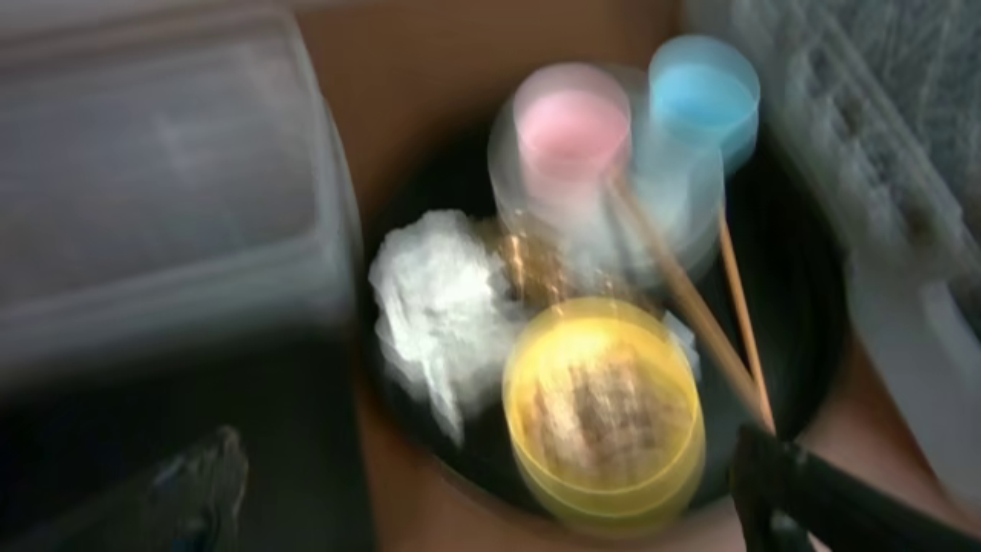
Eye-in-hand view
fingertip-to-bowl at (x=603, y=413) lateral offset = Right 77 millimeters.
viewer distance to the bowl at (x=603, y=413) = 339 millimeters.
